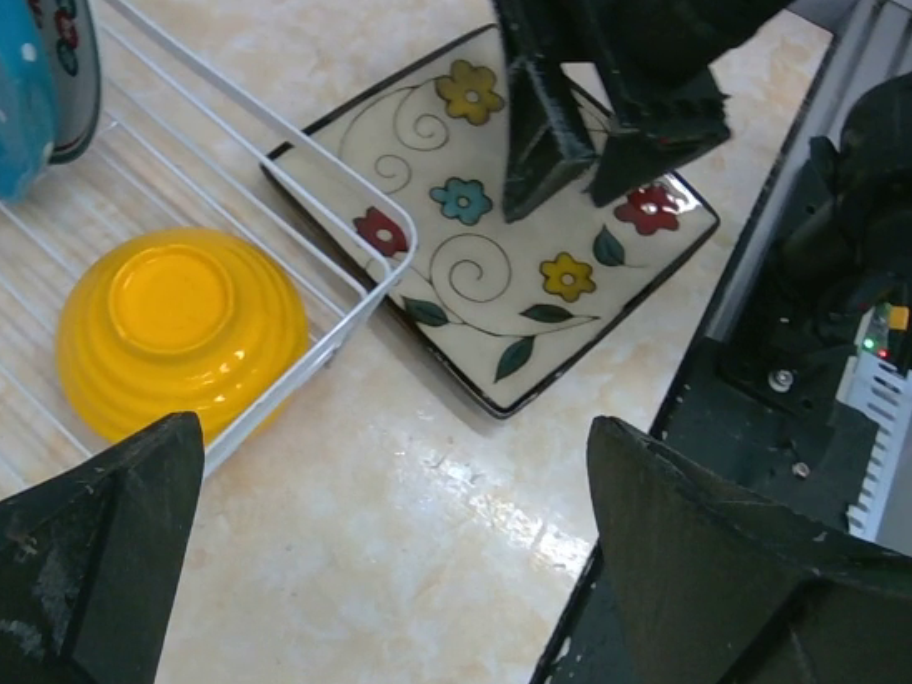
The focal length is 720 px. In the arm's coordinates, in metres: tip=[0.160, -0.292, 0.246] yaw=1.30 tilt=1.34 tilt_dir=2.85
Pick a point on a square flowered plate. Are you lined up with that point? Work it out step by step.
Square flowered plate: pixel (511, 293)
Spot straight below the gripper: (337, 594)
Error right in the picture ~ 0.095 m
Error up in the picture ~ 0.170 m
Picture right, in the arm's axes = (cos(yaw), sin(yaw)) = (cos(1.30), sin(1.30)) = (0.267, 0.964)
Picture up, in the arm's axes = (-sin(yaw), cos(yaw)) = (-0.964, 0.267)
Move = error right * picture right + error up * picture up = 0.095 * (0.267, 0.964) + 0.170 * (-0.964, 0.267) = (-0.139, 0.137) m
Goal = tip + move = (0.160, -0.292) + (-0.139, 0.137) = (0.021, -0.155) m
Length of the move = sqrt((-0.139)**2 + 0.137**2) = 0.195 m
Lined up (within 0.02 m)? 0.195 >= 0.02, so no
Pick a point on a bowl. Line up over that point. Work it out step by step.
Bowl: pixel (183, 327)
Spot straight below the gripper: (337, 594)
Error right in the picture ~ -0.076 m
Error up in the picture ~ 0.103 m
Picture right, in the arm's axes = (cos(yaw), sin(yaw)) = (cos(1.30), sin(1.30)) = (0.267, 0.964)
Picture up, in the arm's axes = (-sin(yaw), cos(yaw)) = (-0.964, 0.267)
Move = error right * picture right + error up * picture up = -0.076 * (0.267, 0.964) + 0.103 * (-0.964, 0.267) = (-0.120, -0.046) m
Goal = tip + move = (0.160, -0.292) + (-0.120, -0.046) = (0.040, -0.338) m
Length of the move = sqrt((-0.120)**2 + (-0.046)**2) = 0.129 m
Lined up already (within 0.02 m)? 0.129 >= 0.02, so no
